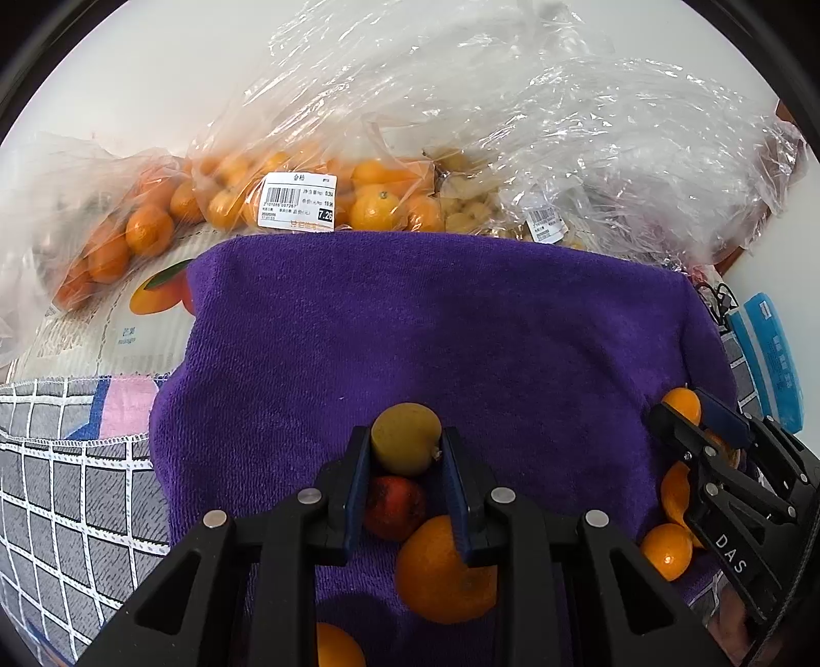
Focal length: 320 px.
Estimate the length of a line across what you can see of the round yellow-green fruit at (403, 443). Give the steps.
Physical size ≈ 2.8 cm
Edges: (398, 474), (411, 402)
Size in pixels = √((411 − 398)² + (474 − 402)²) = 73 px
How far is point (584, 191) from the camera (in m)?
0.157
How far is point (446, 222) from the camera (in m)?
0.179
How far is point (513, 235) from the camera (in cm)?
17.5
